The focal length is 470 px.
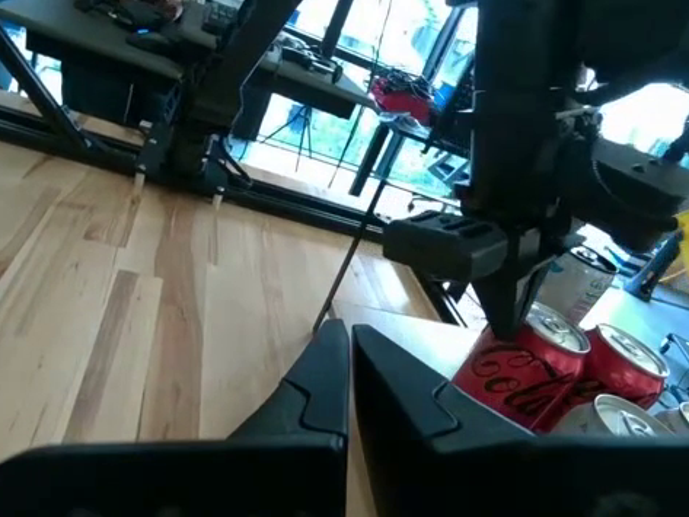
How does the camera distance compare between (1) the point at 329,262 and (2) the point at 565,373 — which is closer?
(2) the point at 565,373

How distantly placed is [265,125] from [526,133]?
3508 mm

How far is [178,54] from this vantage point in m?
0.992

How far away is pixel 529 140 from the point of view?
0.247 metres

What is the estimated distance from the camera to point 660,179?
22.6 cm

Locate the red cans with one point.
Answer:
(536, 367)

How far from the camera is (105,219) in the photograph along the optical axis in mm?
519

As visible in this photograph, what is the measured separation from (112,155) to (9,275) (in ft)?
0.915

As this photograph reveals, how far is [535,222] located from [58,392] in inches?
12.98

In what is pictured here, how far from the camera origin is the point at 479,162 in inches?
10.59

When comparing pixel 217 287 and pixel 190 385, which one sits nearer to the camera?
pixel 190 385

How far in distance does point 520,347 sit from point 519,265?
79mm

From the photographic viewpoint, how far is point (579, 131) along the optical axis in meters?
0.254

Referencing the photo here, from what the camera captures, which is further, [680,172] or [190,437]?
[190,437]

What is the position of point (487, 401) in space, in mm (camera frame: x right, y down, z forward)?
(98, 99, 334)

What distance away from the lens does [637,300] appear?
13.753 ft

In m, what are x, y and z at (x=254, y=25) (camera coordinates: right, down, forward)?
(-0.097, -0.249, 0.497)

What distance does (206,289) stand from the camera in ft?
1.609
